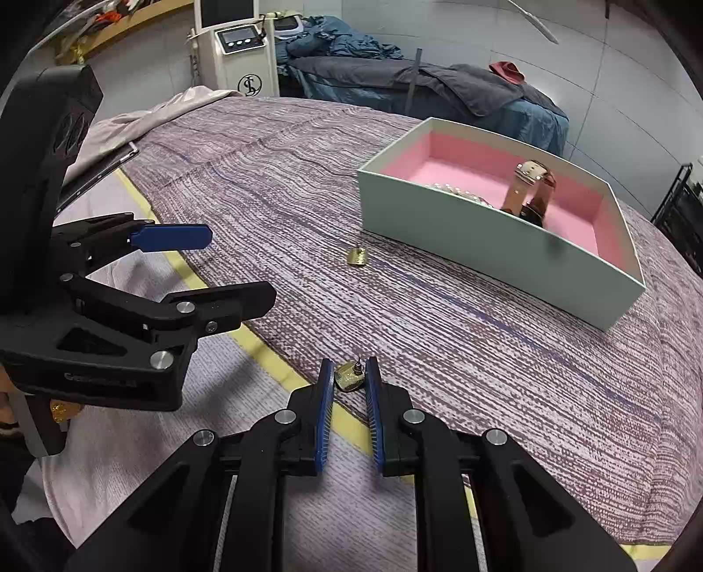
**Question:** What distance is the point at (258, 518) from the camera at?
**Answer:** 4.1 centimetres

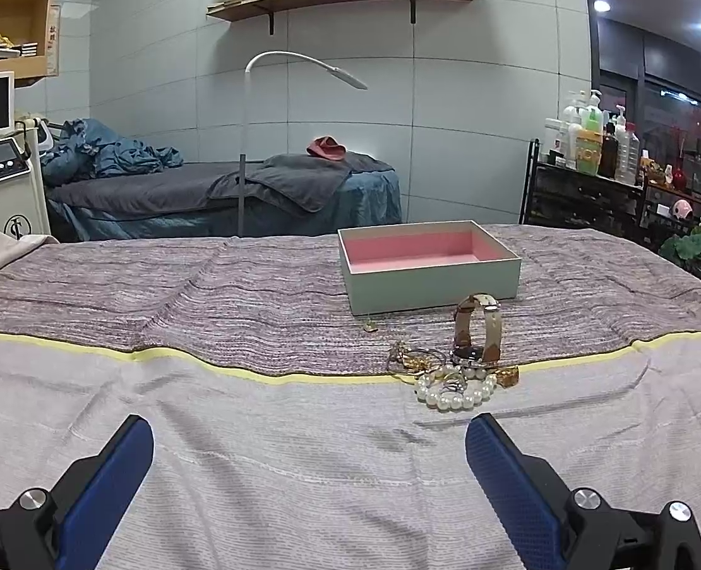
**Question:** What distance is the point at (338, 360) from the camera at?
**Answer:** 33.5 centimetres

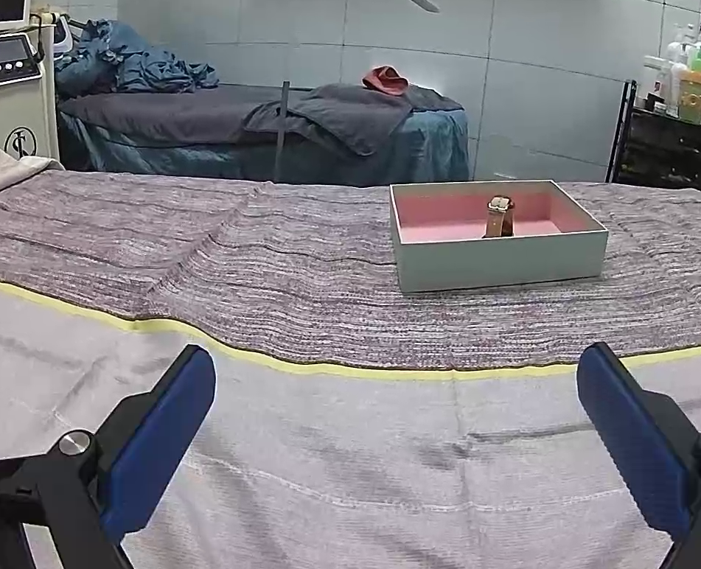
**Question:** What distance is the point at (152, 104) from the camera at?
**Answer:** 136.5 centimetres

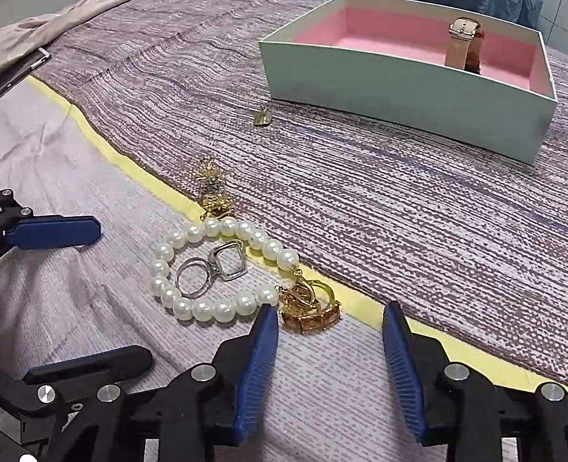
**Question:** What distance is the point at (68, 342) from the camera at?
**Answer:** 13.2 centimetres

